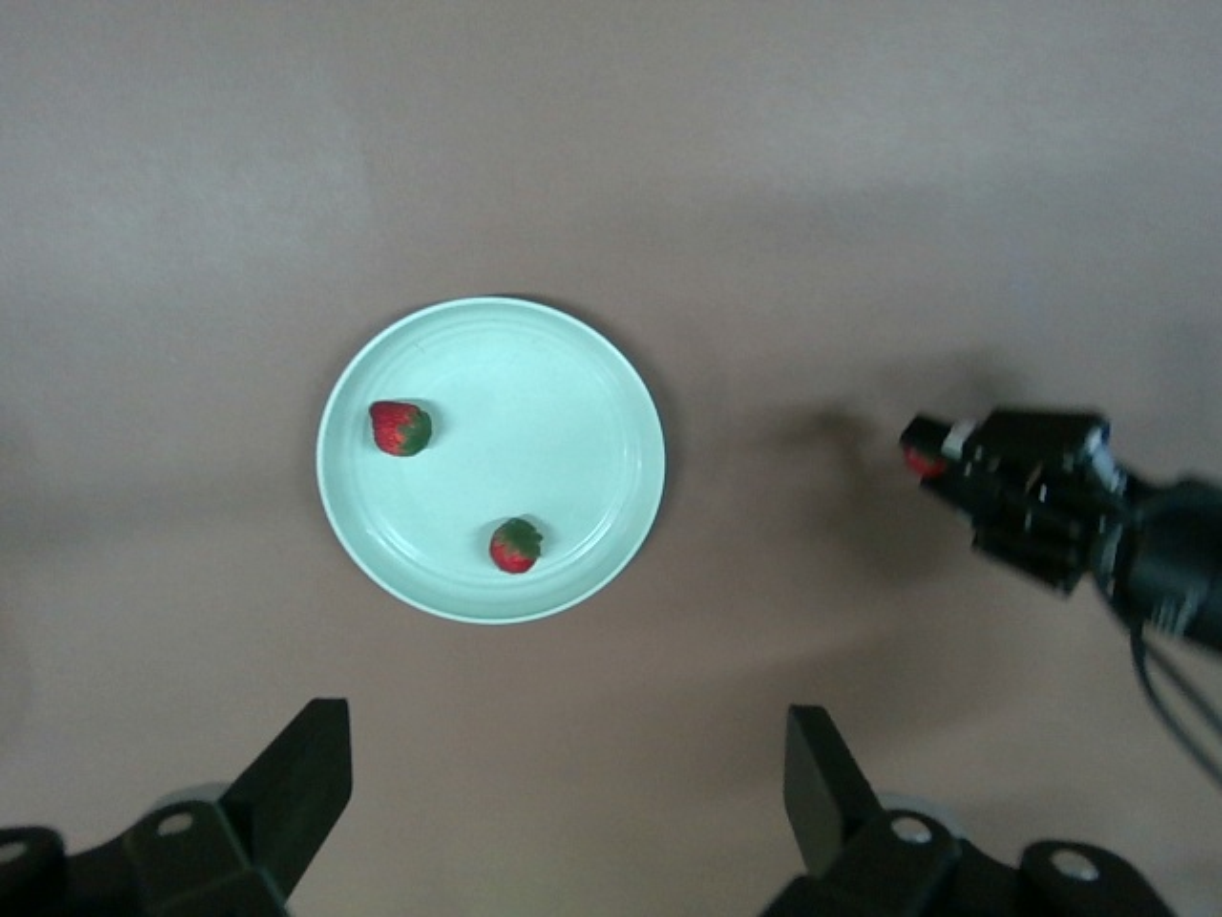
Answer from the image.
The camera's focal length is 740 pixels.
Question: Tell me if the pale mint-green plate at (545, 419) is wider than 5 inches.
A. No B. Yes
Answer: B

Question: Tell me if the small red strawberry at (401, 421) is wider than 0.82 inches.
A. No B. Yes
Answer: B

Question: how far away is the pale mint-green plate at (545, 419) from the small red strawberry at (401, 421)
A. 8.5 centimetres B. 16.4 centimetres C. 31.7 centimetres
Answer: A

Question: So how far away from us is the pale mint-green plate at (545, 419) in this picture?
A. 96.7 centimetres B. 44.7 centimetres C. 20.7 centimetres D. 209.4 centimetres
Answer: B

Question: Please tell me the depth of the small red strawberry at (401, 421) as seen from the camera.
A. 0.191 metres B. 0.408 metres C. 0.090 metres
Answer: B

